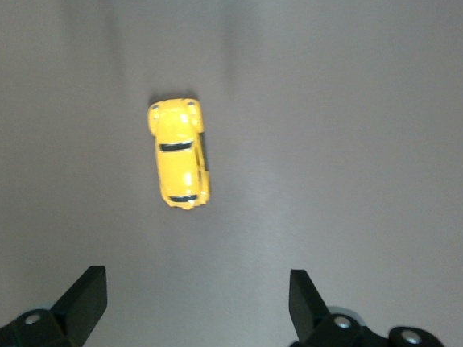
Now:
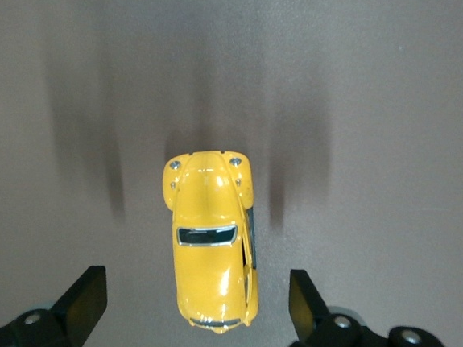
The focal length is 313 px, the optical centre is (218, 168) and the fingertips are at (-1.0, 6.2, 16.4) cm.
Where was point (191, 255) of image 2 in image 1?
[167, 157]
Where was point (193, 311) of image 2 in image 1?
[171, 193]
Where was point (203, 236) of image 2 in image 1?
[174, 147]
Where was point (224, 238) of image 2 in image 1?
[185, 147]
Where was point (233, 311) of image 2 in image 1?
[193, 189]
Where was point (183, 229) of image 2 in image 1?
[162, 144]
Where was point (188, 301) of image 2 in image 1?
[167, 186]
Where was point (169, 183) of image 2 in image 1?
[152, 118]
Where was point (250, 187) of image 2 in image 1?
[200, 119]
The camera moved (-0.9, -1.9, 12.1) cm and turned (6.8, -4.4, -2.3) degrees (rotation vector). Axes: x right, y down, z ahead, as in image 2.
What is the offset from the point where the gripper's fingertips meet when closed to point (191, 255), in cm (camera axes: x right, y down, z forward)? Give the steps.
In image 1: (167, 157)
Lens distortion: small
Without the rotation = (167, 157) rotated by (-6.8, 4.4, 2.3) degrees = (191, 193)
Shift in y = 193 - 255 = -62 px
Pixels from centre = 193 - 168 = 25 px
Depth = (focal length * move down - pixels from centre * move ahead) / shift = (313 * (-1.9) - 25 * 12.1) / (-62) = (-594.7 - 302.5) / (-62) = -897.2 / (-62) = 14.5 cm
Right of the camera = (x - centre x) * depth / focal length = (191 - 218) * 14.5 / 313 = -1.3 cm
Down from the camera = (y - centre y) * depth / focal length = (255 - 168) * 14.5 / 313 = 4.0 cm
Offset = (right, down, depth) - fingertips = (-1.3, 4.0, 14.5) - (-1.0, 6.2, 16.4) = (-0.3, -2.2, -1.9) cm
Between the fingers? no
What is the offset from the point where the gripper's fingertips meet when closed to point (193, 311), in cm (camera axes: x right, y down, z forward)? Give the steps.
In image 1: (171, 193)
Lens distortion: small
Without the rotation = (171, 193) rotated by (-6.8, 4.4, 2.3) degrees = (193, 229)
Shift in y = 229 - 311 = -82 px
Pixels from centre = 229 - 168 = 61 px
Depth = (focal length * move down - pixels from centre * move ahead) / shift = (313 * (-1.9) - 61 * 12.1) / (-82) = (-594.7 - 738.1) / (-82) = -1332.8 / (-82) = 16.3 cm
Right of the camera = (x - centre x) * depth / focal length = (193 - 218) * 16.3 / 313 = -1.3 cm
Down from the camera = (y - centre y) * depth / focal length = (311 - 168) * 16.3 / 313 = 7.4 cm
Offset = (right, down, depth) - fingertips = (-1.3, 7.4, 16.3) - (-1.0, 6.2, 16.4) = (-0.3, 1.2, -0.1) cm
Between the fingers? maybe
